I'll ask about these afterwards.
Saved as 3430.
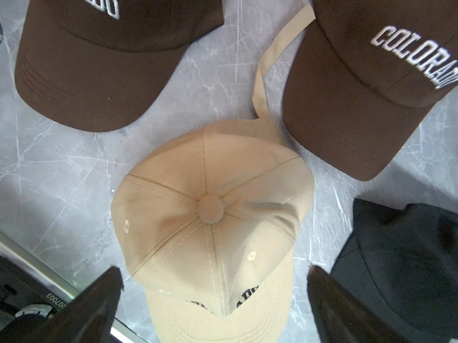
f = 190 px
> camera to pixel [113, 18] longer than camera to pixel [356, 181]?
Nope
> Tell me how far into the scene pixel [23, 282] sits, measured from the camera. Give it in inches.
About 7.9 inches
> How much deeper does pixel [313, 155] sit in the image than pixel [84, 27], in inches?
About 3.3 inches
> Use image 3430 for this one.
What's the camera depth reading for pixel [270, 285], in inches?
About 9.5 inches
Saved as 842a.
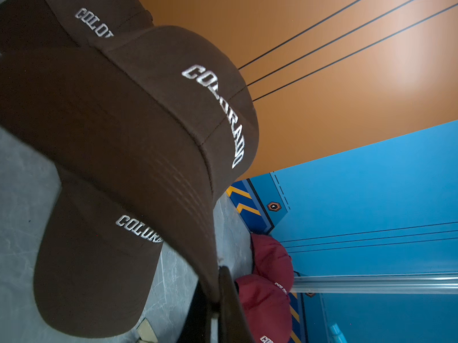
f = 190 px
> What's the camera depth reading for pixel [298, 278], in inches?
About 35.3 inches
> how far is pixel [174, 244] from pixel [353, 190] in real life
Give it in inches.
About 24.6 inches
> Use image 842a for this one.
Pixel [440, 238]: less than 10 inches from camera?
Nope
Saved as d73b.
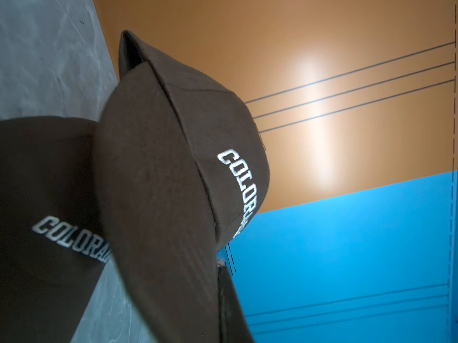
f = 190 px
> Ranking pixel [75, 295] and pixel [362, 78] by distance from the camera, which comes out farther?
Pixel [362, 78]
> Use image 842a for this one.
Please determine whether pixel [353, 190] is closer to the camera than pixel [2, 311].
Nope
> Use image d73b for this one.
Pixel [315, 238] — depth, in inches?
About 22.6 inches
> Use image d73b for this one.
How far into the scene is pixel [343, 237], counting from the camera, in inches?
About 22.7 inches
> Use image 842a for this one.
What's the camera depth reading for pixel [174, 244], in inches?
About 2.7 inches
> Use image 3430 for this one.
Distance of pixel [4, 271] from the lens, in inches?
About 7.8 inches
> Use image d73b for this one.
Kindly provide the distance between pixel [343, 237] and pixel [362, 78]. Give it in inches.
About 15.6 inches
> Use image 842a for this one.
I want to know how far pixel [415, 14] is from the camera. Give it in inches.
About 13.2 inches
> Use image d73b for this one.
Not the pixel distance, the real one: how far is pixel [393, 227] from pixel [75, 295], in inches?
About 28.7 inches
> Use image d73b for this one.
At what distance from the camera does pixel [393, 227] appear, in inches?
About 22.6 inches
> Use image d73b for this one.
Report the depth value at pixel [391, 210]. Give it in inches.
About 22.1 inches
